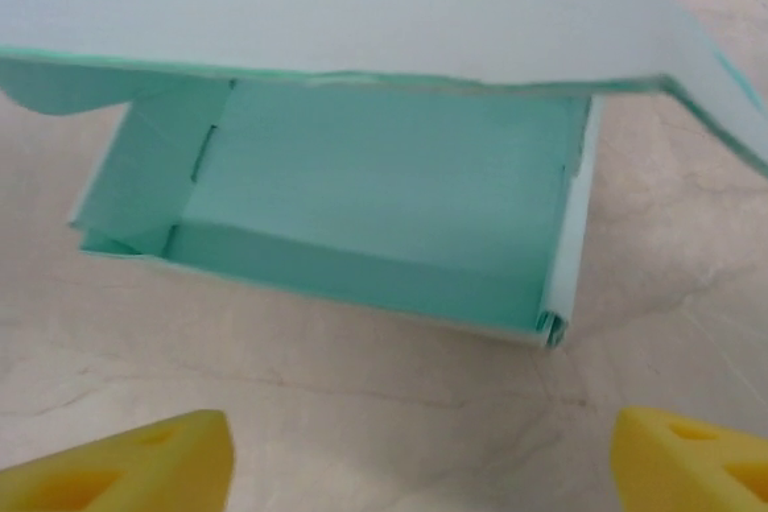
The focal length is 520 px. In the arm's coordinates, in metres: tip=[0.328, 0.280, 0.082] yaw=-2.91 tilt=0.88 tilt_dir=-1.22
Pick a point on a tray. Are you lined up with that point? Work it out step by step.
Tray: at (379, 206)
Spot straight below the gripper: (455, 447)
Error right in the picture: about -0.024 m
Error up in the picture: about 0.083 m
Picture right, in the arm's axes = (cos(yaw), sin(yaw)) = (cos(-2.91), sin(-2.91)) = (-0.973, -0.230)
Picture up, in the arm's axes = (-sin(yaw), cos(yaw)) = (0.230, -0.973)
Move = error right * picture right + error up * picture up = -0.024 * (-0.973, -0.230) + 0.083 * (0.230, -0.973) = (0.042, -0.075) m
Target = tip + move = (0.328, 0.280) + (0.042, -0.075) = (0.370, 0.205) m
Distance to move = sqrt(0.042^2 + (-0.075)^2) = 0.086 m
Lined up (within 0.02 m)? 0.086 >= 0.02, so no
